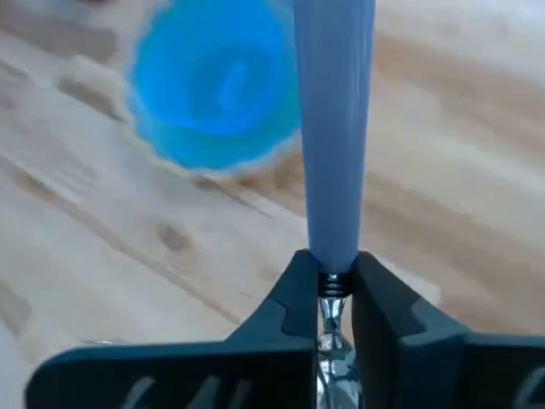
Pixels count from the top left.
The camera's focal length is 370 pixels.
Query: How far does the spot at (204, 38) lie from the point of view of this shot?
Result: About 374 millimetres.
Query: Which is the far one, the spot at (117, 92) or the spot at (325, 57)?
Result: Farther: the spot at (117, 92)
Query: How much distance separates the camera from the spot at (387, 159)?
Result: Maybe 292 millimetres.
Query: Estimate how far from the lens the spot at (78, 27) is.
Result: 450 millimetres, roughly.
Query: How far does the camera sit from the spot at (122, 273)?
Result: It's 345 millimetres away.
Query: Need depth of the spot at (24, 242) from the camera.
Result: It's about 392 millimetres away.
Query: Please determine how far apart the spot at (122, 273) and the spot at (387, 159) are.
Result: Around 256 millimetres.
